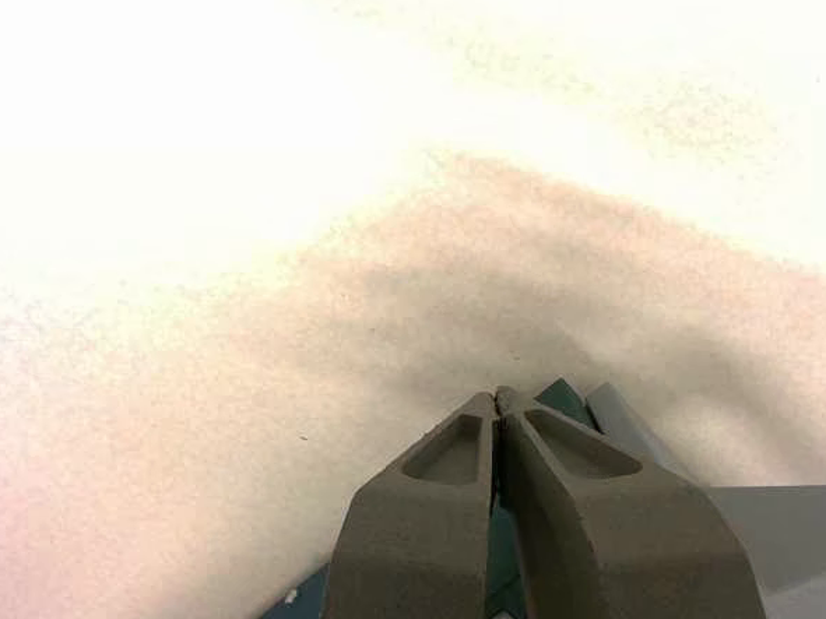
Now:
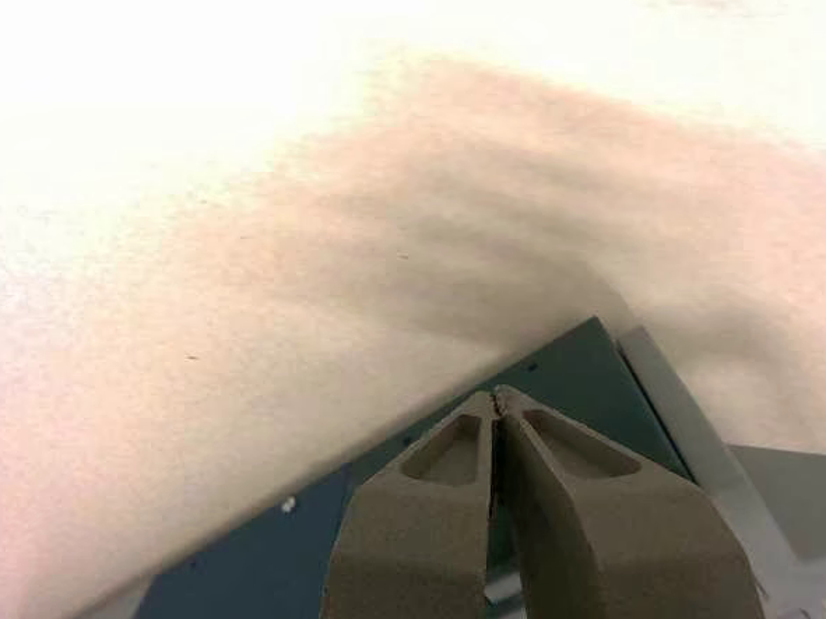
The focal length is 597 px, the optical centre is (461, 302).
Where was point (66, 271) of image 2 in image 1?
[219, 347]
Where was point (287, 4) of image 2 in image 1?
[458, 140]
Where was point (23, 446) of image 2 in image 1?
[134, 511]
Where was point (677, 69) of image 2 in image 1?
[777, 214]
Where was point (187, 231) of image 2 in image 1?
[336, 319]
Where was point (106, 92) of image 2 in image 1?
[292, 198]
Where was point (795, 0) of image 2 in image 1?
out of view
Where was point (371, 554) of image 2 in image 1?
on the gripper
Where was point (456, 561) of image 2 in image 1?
on the gripper
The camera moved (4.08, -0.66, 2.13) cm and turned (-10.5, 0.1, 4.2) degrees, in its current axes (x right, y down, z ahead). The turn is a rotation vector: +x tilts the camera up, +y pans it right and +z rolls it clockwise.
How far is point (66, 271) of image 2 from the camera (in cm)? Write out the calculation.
In image 1: (219, 347)
Lens distortion: small
With the camera's turn undone = (219, 347) rotated by (10.5, -0.1, -4.2) degrees = (218, 255)
Shift in x = 218 - 66 = 152 px
Pixels from centre = 218 - 461 = -243 px
Depth = (focal length × move right - pixels from centre × move ahead) / shift = (597 × 4.08 - (-243) × 2.13) / 152 = (2435.76 - (-517.59)) / 152 = 2953.35 / 152 = 19.4 cm
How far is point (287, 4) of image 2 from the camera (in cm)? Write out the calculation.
In image 1: (458, 140)
Lens distortion: small
With the camera's turn undone = (458, 140) rotated by (10.5, -0.1, -4.2) degrees = (440, 16)
Shift in x = 440 - 287 = 153 px
Pixels from centre = 440 - 461 = -21 px
Depth = (focal length × move right - pixels from centre × move ahead) / shift = (597 × 4.08 - (-21) × 2.13) / 153 = (2435.76 - (-44.73)) / 153 = 2480.49 / 153 = 16.2 cm
